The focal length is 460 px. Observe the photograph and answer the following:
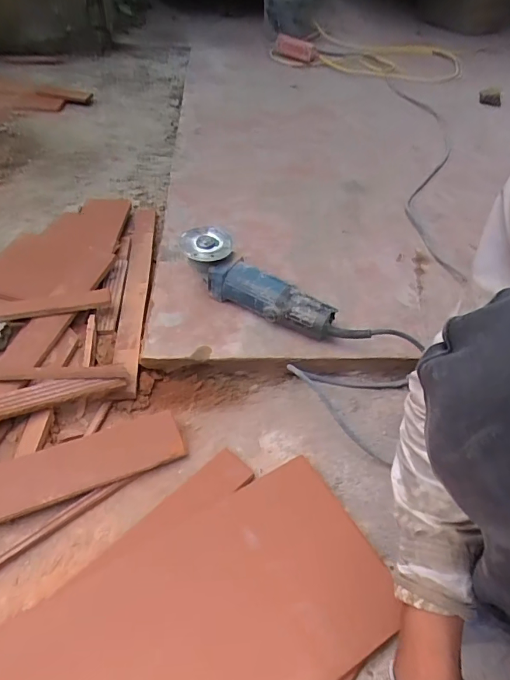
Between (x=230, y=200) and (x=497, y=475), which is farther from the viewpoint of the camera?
(x=230, y=200)

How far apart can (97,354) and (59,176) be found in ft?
1.905

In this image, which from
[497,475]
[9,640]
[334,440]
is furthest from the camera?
[334,440]

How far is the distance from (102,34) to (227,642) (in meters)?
1.663

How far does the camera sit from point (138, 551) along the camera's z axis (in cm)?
51.9

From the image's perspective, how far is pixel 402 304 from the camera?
2.551ft

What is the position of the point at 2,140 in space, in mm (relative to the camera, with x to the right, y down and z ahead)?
(-630, -496, 1156)

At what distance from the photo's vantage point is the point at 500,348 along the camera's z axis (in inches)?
7.05

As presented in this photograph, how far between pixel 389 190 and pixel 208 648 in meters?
0.898

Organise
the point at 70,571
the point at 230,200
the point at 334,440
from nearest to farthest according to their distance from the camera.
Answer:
the point at 70,571
the point at 334,440
the point at 230,200

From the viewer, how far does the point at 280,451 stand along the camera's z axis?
2.104 ft

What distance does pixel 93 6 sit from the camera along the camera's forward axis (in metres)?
1.322

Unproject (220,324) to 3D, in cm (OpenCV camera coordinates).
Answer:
(-5.5, -2.4, 73.3)

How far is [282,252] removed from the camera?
2.856 ft

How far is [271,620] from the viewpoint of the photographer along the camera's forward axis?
0.496 metres

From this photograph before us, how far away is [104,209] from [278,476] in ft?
2.256

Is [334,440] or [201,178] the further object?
[201,178]

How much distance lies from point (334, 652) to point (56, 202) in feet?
3.187

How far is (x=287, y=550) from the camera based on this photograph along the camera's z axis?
53.8 centimetres

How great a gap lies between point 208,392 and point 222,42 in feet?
4.234

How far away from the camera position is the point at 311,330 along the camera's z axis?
69.4 centimetres

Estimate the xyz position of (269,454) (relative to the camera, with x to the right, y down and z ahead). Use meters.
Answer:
(0.020, 0.157, 0.637)

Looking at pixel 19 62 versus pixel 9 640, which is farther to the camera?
pixel 19 62
